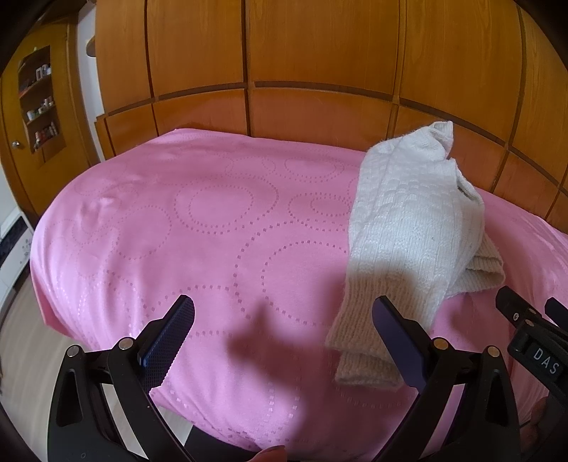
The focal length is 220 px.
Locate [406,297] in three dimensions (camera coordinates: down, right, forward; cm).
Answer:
(4.9, 10.2, 15.7)

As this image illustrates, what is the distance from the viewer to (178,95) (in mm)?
531

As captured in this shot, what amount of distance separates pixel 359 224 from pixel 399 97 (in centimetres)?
41.7

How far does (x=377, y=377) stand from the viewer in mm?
128

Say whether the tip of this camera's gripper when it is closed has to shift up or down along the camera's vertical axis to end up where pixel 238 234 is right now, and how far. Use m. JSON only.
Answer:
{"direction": "up", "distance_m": 0.040}

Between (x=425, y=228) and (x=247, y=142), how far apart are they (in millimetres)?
479

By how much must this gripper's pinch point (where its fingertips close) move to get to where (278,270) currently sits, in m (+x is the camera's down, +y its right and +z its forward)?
(-0.001, -0.004, 0.099)

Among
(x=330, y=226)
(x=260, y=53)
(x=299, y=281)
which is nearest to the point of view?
(x=299, y=281)

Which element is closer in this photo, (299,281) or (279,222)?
(299,281)

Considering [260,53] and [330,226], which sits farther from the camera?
[260,53]

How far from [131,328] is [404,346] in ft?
0.770

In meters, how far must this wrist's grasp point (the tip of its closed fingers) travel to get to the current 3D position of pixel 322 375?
0.087

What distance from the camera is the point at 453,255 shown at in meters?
0.169

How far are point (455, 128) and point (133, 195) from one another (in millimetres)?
776

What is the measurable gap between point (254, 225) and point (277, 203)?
5.7 cm

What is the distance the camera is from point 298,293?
21.0cm

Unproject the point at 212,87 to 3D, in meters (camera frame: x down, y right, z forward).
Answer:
(-0.436, -0.203, 0.506)

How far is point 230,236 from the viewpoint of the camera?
0.866 ft

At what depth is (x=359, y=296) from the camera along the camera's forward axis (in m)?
0.175

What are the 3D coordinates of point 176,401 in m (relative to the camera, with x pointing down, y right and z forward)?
(0.140, -0.091, 0.134)

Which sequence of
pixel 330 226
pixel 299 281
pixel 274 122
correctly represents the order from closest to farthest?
pixel 299 281 → pixel 330 226 → pixel 274 122

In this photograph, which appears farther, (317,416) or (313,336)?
(313,336)

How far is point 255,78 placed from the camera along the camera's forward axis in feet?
1.549

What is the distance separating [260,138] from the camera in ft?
1.851

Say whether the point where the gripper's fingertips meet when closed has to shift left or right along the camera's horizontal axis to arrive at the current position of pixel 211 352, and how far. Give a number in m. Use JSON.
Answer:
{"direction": "left", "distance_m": 0.062}

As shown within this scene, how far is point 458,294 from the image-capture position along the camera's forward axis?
0.206m

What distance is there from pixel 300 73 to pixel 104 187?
53.8 cm
